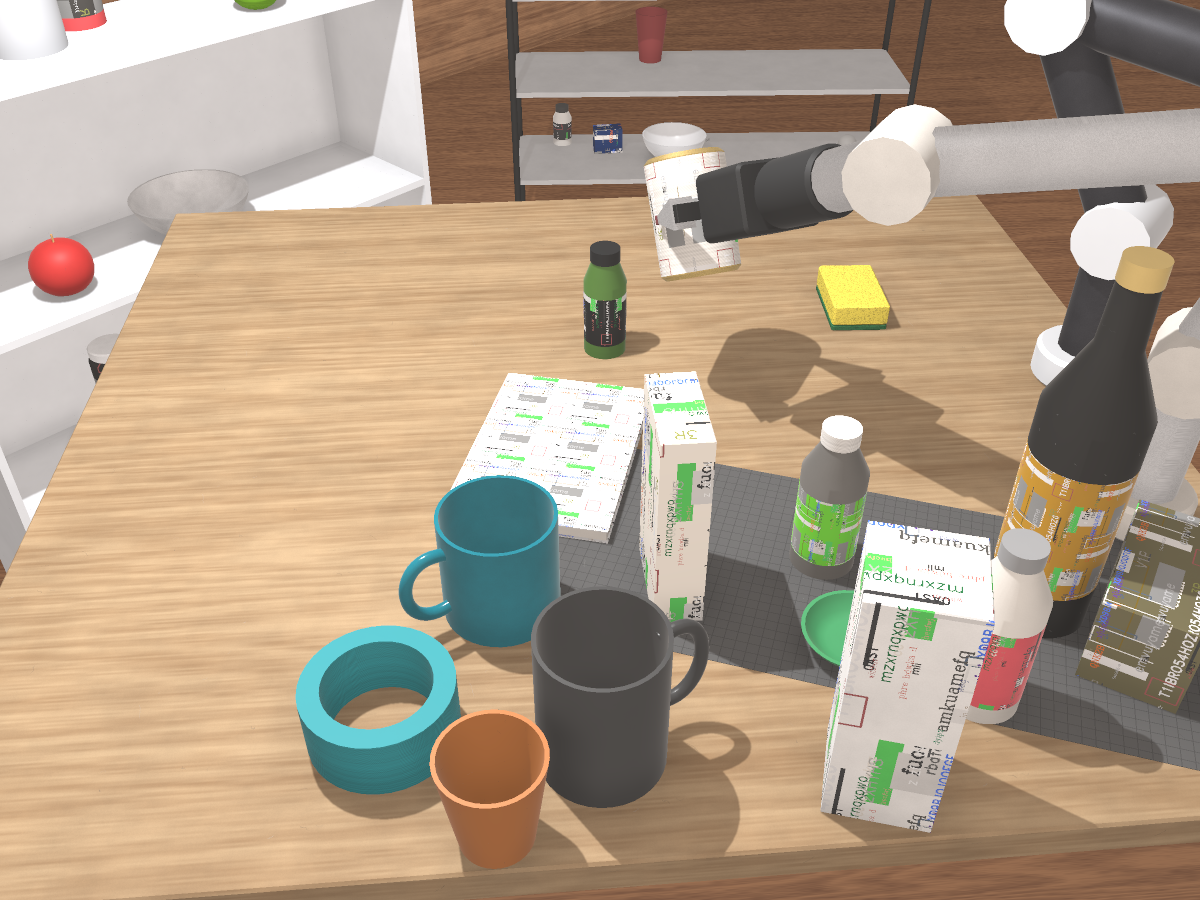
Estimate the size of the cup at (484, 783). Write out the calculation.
Real size ~ 9.2 cm
Opposite edges: (471, 861), (498, 710)
Apparent size = sqrt((498 - 471)**2 + (861 - 710)**2) = 153 px
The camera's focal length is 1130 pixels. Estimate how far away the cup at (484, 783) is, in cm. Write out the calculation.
Distance from the camera = focal length * real size / apparent size = 1130 * 9.2 / 153 = 67.9 cm
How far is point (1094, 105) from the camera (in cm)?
97.7
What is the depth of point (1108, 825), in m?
0.728
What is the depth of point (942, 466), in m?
1.019
